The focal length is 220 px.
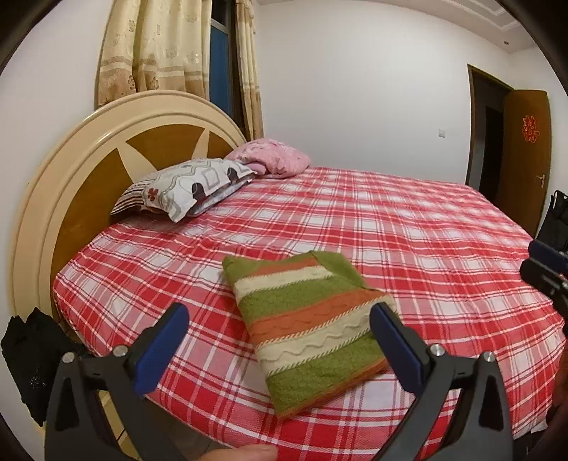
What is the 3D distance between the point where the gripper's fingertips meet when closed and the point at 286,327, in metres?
0.149

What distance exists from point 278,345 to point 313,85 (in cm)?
228.7

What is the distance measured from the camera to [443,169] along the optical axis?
1.825 meters

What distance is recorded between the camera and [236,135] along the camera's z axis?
146.5 centimetres

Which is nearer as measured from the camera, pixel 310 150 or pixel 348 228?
pixel 348 228

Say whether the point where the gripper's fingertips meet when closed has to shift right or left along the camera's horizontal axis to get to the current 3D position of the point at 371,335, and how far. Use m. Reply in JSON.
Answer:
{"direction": "right", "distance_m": 0.127}

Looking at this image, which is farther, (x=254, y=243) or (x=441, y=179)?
(x=441, y=179)

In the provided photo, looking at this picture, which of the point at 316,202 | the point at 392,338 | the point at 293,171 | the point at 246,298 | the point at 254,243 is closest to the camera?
the point at 392,338

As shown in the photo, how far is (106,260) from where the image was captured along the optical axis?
0.473 meters

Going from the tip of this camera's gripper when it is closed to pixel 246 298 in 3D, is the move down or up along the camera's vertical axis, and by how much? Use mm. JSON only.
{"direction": "down", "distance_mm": 48}

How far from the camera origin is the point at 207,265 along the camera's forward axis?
1.495 feet

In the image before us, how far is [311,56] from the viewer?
1.580m

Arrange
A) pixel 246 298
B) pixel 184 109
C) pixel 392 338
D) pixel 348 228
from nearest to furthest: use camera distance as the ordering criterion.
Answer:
1. pixel 392 338
2. pixel 246 298
3. pixel 348 228
4. pixel 184 109

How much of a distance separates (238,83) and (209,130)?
0.694m

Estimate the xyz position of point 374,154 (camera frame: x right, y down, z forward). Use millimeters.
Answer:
(1014, -902, 1966)

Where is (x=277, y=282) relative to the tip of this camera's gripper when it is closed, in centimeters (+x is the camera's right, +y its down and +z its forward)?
(0.1, 2.9, 20.4)

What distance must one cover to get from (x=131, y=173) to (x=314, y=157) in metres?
1.813

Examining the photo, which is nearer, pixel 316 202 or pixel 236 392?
pixel 236 392

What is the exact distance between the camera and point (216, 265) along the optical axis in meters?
0.455

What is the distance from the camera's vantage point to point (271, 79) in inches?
69.65

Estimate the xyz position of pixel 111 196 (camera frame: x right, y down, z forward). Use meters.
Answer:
(-0.633, -0.172, 0.639)

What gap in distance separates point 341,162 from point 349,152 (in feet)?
0.459

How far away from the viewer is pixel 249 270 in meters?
0.370

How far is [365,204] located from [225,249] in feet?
1.871

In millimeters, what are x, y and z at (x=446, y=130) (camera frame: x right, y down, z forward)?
(1883, -1232, 1616)

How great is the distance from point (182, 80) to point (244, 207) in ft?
2.861

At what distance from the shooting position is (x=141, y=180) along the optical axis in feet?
2.171
